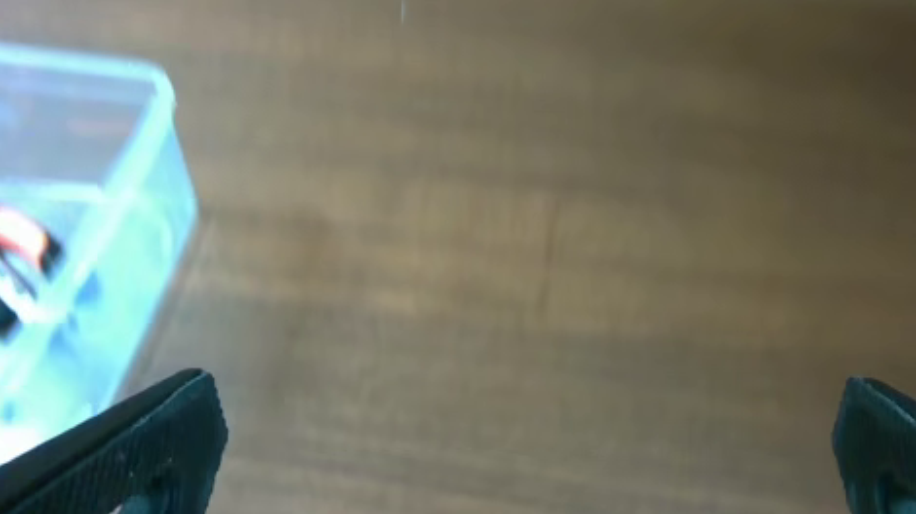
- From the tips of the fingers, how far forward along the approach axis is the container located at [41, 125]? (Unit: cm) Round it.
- Estimated 25 cm.
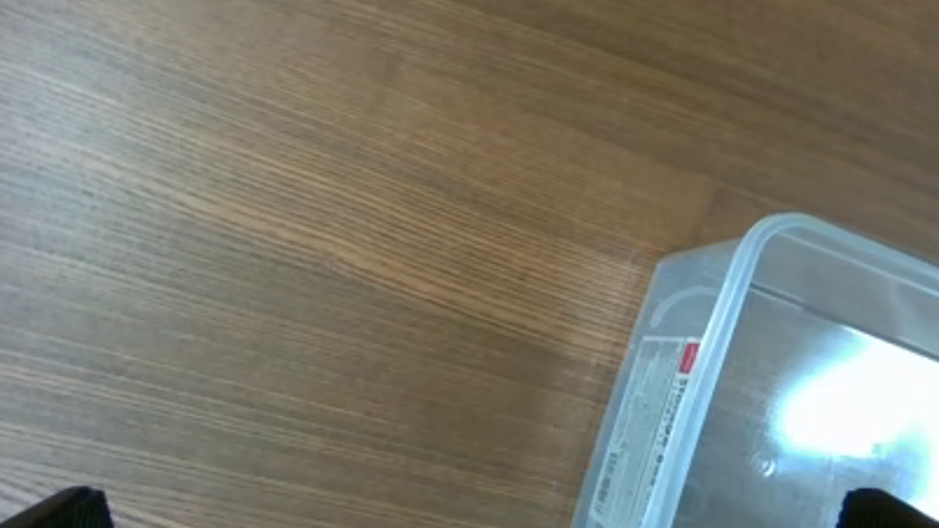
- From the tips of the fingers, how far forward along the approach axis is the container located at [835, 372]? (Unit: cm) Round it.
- Estimated 25 cm.
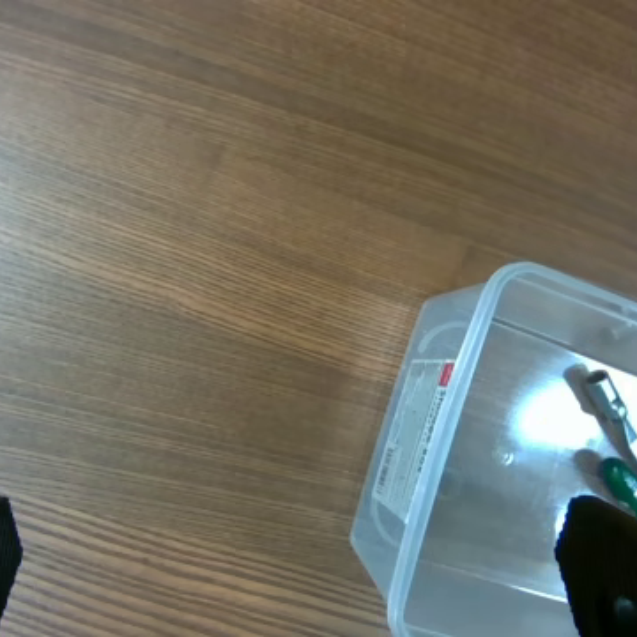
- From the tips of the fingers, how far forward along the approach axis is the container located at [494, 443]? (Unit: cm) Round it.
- Estimated 23 cm.
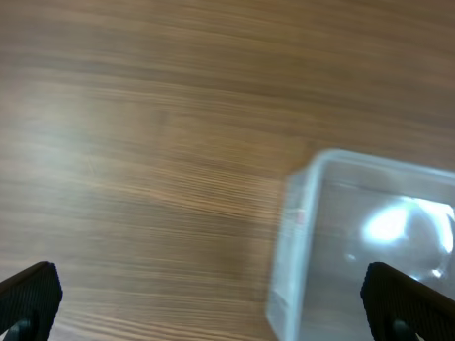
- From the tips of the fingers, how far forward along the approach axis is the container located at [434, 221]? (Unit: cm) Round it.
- Estimated 24 cm.
